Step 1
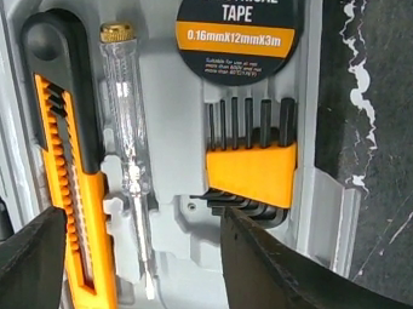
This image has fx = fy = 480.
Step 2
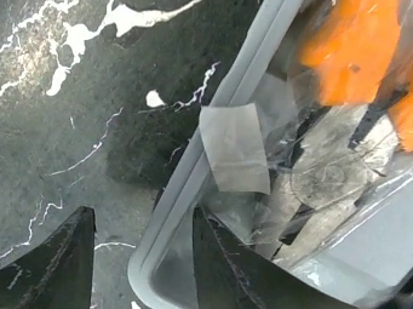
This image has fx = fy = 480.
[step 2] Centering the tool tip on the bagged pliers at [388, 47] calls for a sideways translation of 5.8 centimetres to the right.
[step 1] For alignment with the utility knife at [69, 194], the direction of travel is left.
